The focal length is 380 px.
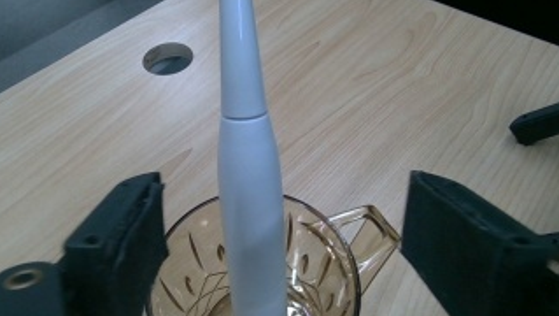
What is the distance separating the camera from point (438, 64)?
368 millimetres

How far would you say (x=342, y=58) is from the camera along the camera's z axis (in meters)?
0.369

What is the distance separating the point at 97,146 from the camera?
11.67 inches

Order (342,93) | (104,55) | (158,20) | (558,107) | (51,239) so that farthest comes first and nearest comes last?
(158,20)
(104,55)
(342,93)
(558,107)
(51,239)

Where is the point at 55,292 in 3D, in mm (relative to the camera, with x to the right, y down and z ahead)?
(-37, 22, 57)

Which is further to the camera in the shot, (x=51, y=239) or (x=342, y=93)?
(x=342, y=93)

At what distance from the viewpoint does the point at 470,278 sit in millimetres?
77

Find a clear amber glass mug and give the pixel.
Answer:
(328, 262)

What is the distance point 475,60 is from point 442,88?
54 mm

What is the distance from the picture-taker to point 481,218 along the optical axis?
78 mm

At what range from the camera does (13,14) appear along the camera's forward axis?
4.596ft

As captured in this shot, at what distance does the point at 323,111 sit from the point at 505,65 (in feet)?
0.584

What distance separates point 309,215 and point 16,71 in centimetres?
142.0

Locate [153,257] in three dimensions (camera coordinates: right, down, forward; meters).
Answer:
(-0.030, 0.024, 0.087)

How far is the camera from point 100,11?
1.422 m

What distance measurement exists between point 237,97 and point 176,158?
183 mm

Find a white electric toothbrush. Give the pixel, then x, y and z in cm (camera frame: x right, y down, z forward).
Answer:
(247, 193), at (-1.1, 1.2, 13.0)

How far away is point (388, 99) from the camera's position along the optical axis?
1.106 ft

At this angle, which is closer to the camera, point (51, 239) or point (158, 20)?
point (51, 239)
